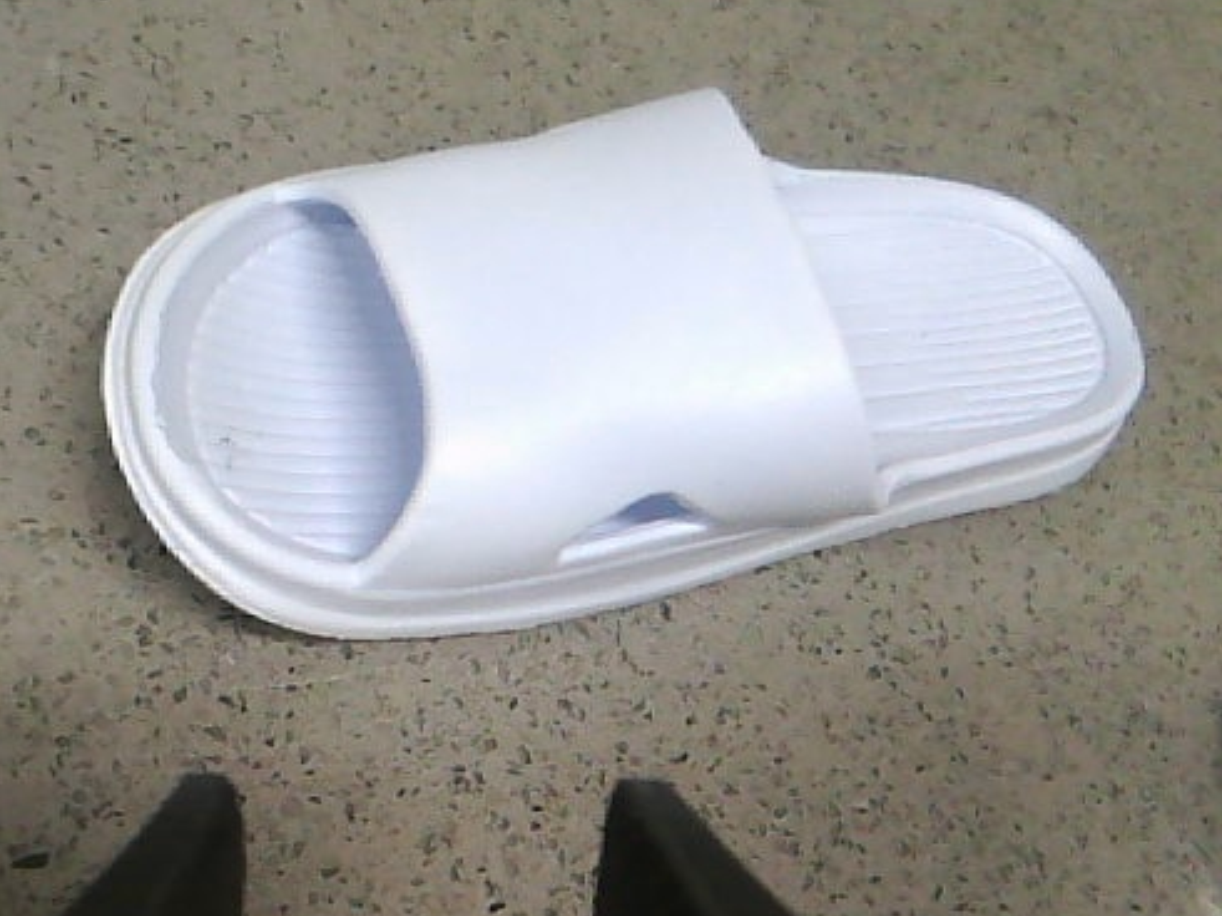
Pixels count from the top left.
Query: To grasp the outer slipper at column 615, row 359, what opening width is needed? Round it.
Result: Roughly 9 centimeters.
